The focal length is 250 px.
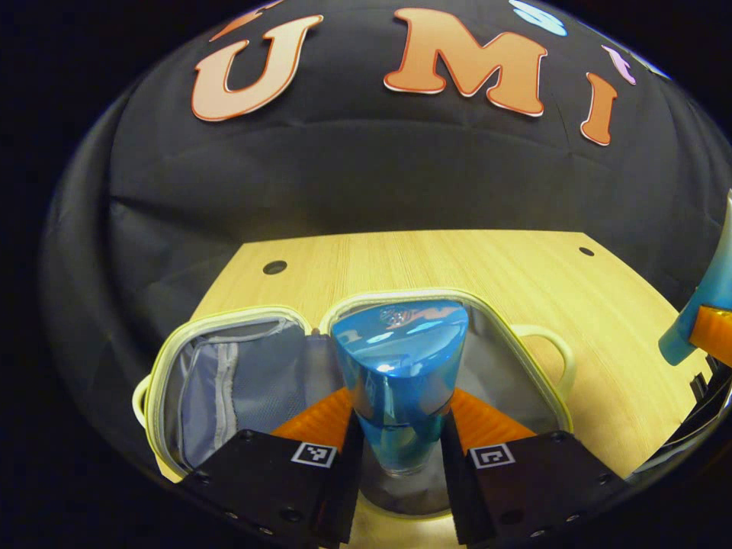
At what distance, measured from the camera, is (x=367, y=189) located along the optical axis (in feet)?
1.718

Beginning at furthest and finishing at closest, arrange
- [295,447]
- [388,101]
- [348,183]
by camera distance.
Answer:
[348,183] → [388,101] → [295,447]

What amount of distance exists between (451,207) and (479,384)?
48.0cm

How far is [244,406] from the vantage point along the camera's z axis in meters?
0.217

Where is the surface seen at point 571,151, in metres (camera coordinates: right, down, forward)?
(0.547, -0.404, 0.410)

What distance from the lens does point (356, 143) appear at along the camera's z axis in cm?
44.1

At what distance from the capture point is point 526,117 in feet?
1.221

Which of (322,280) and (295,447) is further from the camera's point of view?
(322,280)

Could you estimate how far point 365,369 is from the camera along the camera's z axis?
0.071 meters

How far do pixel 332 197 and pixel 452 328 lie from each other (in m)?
0.520

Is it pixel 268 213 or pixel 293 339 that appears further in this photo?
pixel 268 213

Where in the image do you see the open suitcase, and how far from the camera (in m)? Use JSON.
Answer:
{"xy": [235, 380], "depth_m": 0.248}

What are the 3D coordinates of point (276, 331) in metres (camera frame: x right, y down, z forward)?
(-0.125, 0.086, 0.312)

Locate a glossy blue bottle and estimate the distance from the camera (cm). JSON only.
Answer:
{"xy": [399, 374], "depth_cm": 6.7}

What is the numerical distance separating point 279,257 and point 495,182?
0.578 meters

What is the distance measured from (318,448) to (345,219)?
1.843 ft

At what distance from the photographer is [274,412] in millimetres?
209

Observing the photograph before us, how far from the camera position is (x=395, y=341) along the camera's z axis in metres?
0.077

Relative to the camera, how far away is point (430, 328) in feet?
0.265
